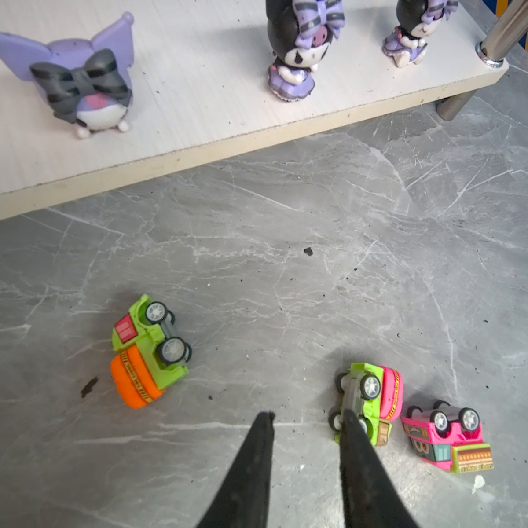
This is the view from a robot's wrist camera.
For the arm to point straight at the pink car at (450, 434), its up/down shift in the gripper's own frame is 8.7 cm down.
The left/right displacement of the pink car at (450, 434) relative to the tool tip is 9.1 cm to the right.
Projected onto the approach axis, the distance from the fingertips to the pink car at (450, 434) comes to 5.6 cm.
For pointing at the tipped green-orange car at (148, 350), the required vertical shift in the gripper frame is down.
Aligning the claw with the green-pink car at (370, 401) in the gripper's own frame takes 4.0 cm to the right and 6.5 cm down.
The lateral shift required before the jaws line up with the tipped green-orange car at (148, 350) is 8.3 cm to the left.
